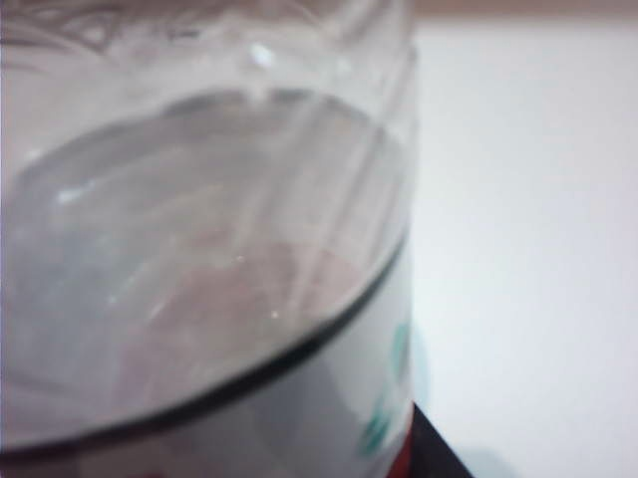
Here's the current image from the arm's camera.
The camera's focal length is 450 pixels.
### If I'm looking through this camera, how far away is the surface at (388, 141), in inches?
Around 11.7 inches

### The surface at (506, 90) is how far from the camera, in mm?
Around 303 millimetres

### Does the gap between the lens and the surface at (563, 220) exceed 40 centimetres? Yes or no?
No

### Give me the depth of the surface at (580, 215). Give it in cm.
Around 22.7 centimetres

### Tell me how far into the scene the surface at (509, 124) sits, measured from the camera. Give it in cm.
Around 27.9 centimetres

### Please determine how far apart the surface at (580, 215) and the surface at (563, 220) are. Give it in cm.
Around 0.9 centimetres

